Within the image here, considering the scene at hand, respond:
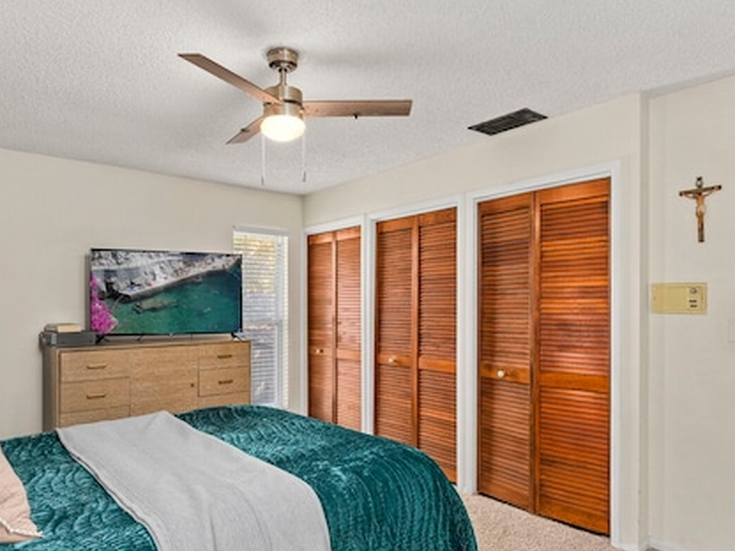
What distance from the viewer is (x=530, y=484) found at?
3.35 meters

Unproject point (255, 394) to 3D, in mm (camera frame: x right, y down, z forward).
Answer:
(-1086, 1152, 5086)

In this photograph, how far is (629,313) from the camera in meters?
2.94

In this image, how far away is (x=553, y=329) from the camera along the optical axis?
10.8ft

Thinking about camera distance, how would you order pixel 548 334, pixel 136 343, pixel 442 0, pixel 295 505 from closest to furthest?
pixel 295 505 < pixel 442 0 < pixel 548 334 < pixel 136 343

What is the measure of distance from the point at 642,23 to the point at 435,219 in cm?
204

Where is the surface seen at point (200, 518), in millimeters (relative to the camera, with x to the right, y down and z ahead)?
(-475, 689, 1474)

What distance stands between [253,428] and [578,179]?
2285 mm

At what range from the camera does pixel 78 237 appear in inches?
160

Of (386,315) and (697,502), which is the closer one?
(697,502)

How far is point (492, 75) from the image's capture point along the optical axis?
267cm

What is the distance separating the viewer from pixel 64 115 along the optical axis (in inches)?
122

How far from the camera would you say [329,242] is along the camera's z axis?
5084mm

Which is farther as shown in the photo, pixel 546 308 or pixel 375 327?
pixel 375 327

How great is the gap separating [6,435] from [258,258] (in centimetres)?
248

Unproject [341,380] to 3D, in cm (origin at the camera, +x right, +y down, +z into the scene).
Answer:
(-24, 97, 490)

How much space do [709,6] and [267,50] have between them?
1.72 metres

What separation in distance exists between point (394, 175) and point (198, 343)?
2070 mm

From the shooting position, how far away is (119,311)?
4.05 m

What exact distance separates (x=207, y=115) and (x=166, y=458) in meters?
2.00

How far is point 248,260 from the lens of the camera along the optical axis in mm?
5065

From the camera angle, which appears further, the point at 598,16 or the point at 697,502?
the point at 697,502

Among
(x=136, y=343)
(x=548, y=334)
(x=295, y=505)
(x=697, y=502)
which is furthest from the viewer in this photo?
(x=136, y=343)
